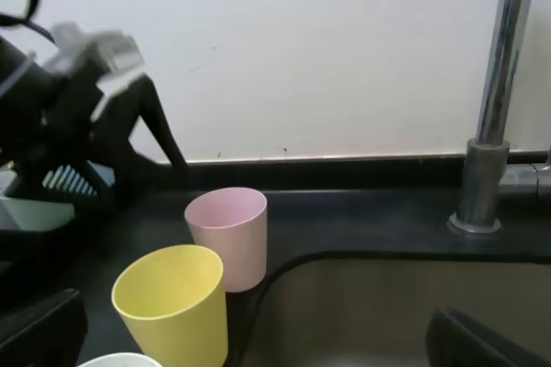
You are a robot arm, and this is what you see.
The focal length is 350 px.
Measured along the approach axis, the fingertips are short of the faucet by 26.4 cm.
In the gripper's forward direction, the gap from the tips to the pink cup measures 17.8 cm.
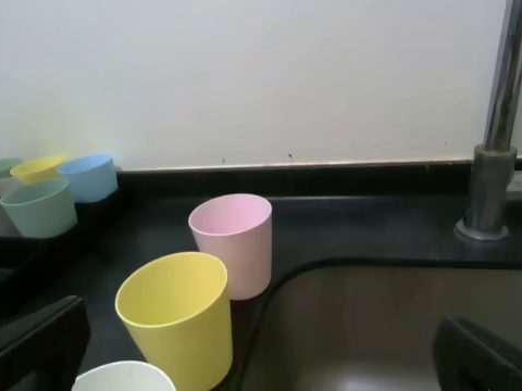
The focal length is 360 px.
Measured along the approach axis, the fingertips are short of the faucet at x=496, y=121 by 26.7 cm.
